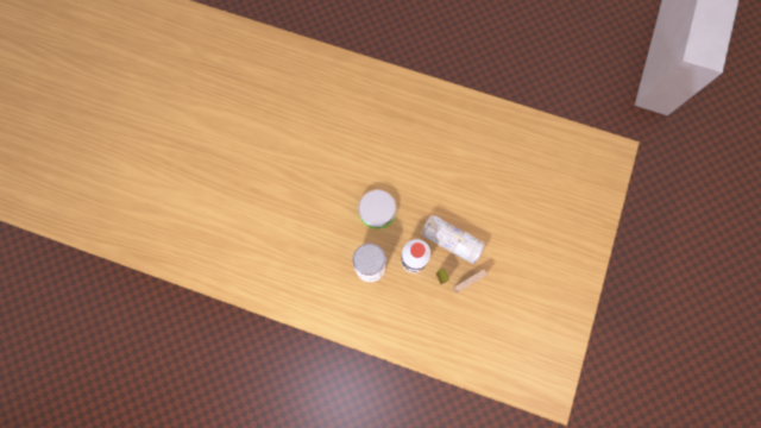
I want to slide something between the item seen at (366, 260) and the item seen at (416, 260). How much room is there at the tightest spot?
3.6 centimetres

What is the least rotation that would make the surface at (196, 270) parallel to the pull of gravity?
90 deg

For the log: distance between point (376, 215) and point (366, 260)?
14.3 centimetres

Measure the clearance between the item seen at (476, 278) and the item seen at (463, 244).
2.1 centimetres

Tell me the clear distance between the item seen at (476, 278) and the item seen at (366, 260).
15.2 centimetres

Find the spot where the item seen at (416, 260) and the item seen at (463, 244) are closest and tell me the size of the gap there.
2.3 centimetres

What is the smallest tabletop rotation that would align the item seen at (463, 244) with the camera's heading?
59 deg

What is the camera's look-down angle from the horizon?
77 deg

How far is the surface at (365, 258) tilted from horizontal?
0 deg

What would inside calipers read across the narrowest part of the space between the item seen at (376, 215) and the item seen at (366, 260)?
5.2 centimetres

